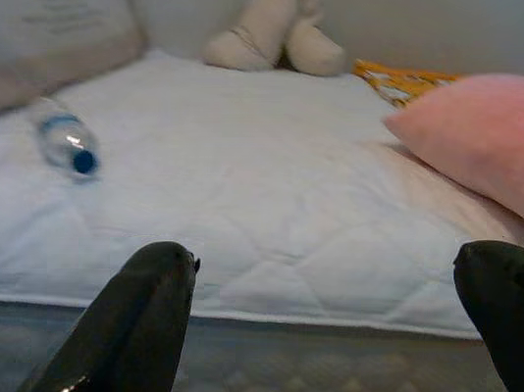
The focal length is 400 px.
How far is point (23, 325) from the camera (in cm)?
42.2
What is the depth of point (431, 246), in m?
0.48
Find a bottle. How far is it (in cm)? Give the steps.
Pixel: (68, 143)
Opposite edges: (45, 156), (81, 120)
Size in the image = √((81 - 45)² + (156 - 120)²) = 51 px
Physical size ≈ 6.6 cm
Depth = focal length · physical size / size in the image = 400 · 6.6 / 51 = 51.8 cm
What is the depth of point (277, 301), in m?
0.43
